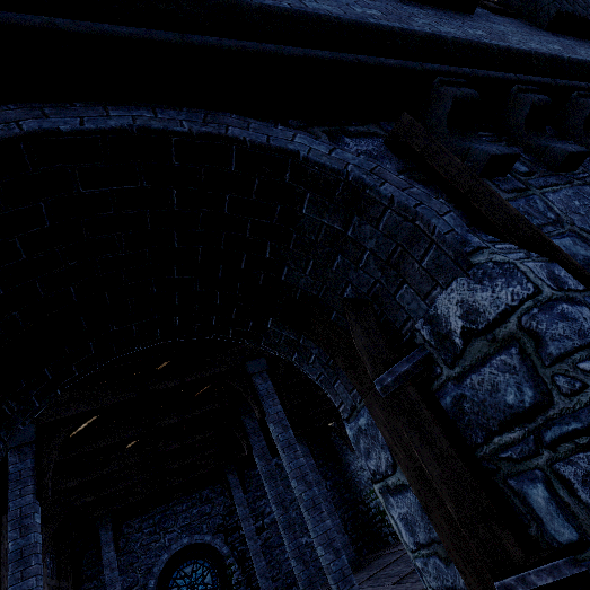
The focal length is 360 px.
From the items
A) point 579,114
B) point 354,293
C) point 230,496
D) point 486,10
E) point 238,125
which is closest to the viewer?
point 238,125

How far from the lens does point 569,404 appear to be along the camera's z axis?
1.52m

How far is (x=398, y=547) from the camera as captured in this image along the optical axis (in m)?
13.3

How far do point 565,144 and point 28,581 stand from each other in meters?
8.95

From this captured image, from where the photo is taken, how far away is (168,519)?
1589 cm

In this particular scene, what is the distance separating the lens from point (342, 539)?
1425 cm

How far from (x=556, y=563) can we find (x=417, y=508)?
3.47 ft

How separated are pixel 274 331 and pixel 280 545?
16591 millimetres

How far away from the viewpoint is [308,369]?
11.7 ft

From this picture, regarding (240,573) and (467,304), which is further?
(240,573)

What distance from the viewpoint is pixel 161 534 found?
15.5m

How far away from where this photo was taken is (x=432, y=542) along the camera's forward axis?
255 centimetres

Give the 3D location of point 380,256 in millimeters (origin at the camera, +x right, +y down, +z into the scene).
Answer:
(557, -247, 2314)

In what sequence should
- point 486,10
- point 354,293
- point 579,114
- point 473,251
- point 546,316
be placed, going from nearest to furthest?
point 546,316, point 473,251, point 354,293, point 579,114, point 486,10

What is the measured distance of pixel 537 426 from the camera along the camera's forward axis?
1.67 metres

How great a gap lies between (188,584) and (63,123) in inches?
759

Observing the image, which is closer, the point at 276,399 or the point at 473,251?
the point at 473,251

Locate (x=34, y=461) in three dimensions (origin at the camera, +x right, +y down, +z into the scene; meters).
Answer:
(-4.70, 3.02, 6.68)

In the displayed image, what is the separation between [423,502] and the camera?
99.4 inches

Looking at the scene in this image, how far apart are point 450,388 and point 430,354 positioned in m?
0.22

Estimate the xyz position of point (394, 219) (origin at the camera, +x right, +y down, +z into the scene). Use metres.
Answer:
(0.59, -0.45, 2.11)

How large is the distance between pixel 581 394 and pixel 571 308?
363 millimetres

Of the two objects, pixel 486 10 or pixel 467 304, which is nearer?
pixel 467 304
